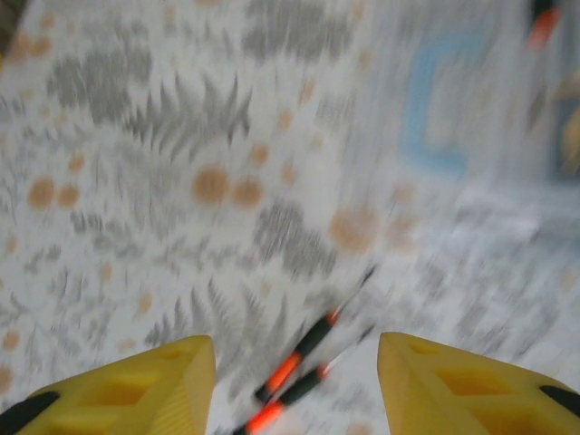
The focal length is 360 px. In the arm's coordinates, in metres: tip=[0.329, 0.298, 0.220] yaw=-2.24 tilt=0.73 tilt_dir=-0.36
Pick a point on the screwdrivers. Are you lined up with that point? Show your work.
Screwdrivers: pixel (303, 354)
Going straight down, the gripper lands at: (362, 321)
Offset right in the picture ~ -0.049 m
Offset up in the picture ~ -0.026 m
Picture right, in the arm's axes = (cos(yaw), sin(yaw)) = (cos(-2.24), sin(-2.24)) = (-0.620, -0.784)
Picture up, in the arm's axes = (-sin(yaw), cos(yaw)) = (0.784, -0.620)
Move = offset right * picture right + offset up * picture up = -0.049 * (-0.620, -0.784) + (-0.026) * (0.784, -0.620) = (0.010, 0.055) m
Target = tip + move = (0.329, 0.298) + (0.010, 0.055) = (0.339, 0.353) m
Length of the move = sqrt(0.010**2 + 0.055**2) = 0.056 m
Lined up (within 0.02 m)? 0.056 >= 0.02, so no
